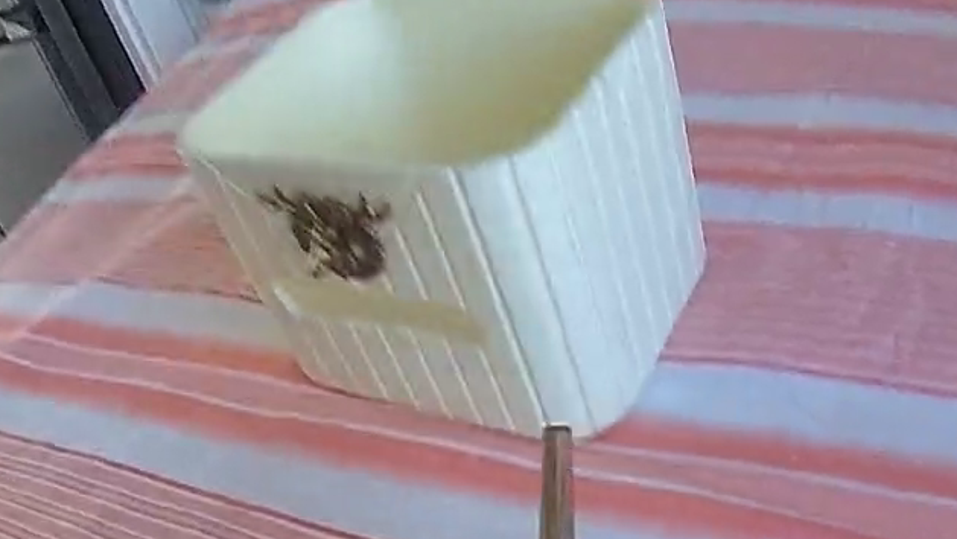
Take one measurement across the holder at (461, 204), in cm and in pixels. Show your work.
True size ≈ 17.2 cm
Edge pixels: (222, 228), (696, 196)
Apparent size = √((696 − 222)² + (228 − 196)²) = 475 px
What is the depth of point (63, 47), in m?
0.868
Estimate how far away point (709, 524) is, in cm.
30.0
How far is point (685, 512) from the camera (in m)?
0.307
